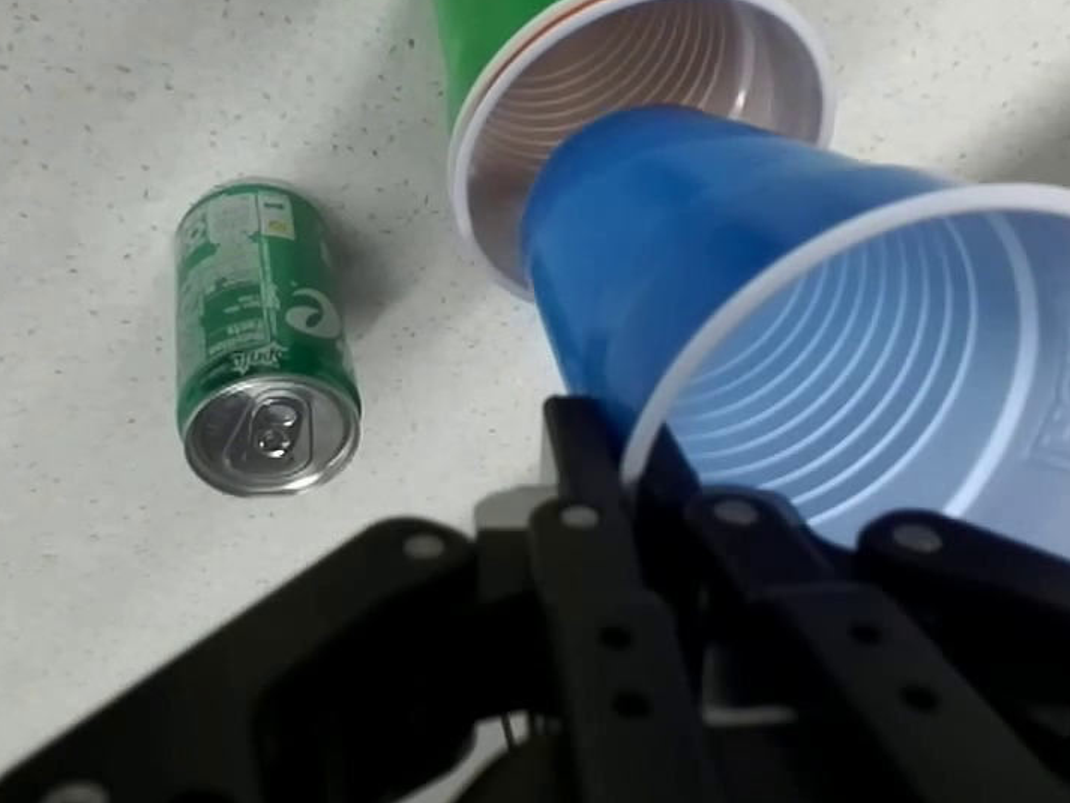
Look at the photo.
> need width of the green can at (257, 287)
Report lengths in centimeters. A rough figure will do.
5 centimeters
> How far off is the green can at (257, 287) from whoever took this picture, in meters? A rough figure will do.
0.35 meters
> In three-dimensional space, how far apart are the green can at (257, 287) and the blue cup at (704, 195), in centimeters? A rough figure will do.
21 centimeters
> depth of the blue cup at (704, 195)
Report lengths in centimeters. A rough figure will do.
17 centimeters
